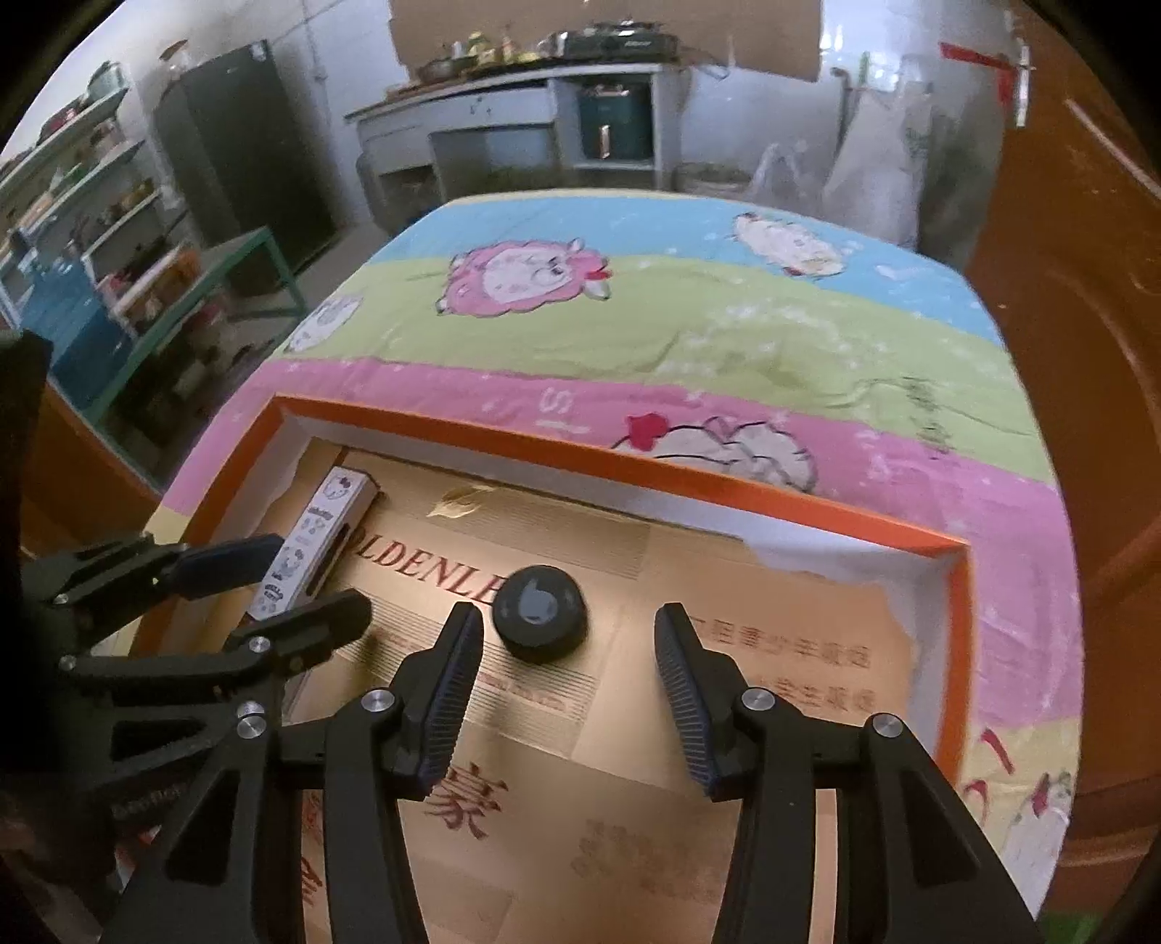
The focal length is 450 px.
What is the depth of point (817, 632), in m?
0.125
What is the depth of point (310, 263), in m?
1.977
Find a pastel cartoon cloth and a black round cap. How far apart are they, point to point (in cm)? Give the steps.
Pastel cartoon cloth: pixel (735, 339), depth ≈ 21.1 cm
Black round cap: pixel (538, 608), depth ≈ 13.1 cm
Offset in the image plane ≈ 14.8 cm
Depth offset = 21.1 - 13.1 = 8.0 cm
Distance = √(offset in the image plane² + depth offset²) = √(14.8² + 8.0²) = 16.8 cm
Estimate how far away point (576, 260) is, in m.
0.273
